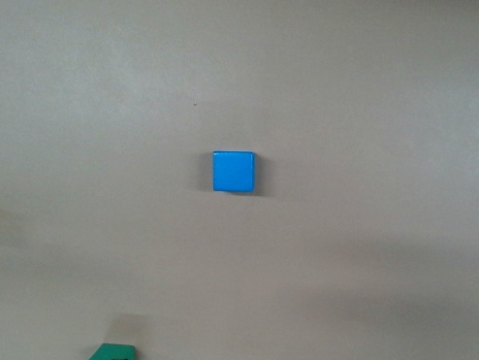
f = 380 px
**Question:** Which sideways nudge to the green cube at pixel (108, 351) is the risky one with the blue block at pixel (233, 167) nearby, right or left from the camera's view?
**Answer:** right

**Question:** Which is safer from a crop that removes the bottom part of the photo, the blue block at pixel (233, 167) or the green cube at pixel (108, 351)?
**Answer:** the blue block

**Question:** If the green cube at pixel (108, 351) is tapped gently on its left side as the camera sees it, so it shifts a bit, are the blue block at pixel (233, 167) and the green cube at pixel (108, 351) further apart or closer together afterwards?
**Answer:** closer together

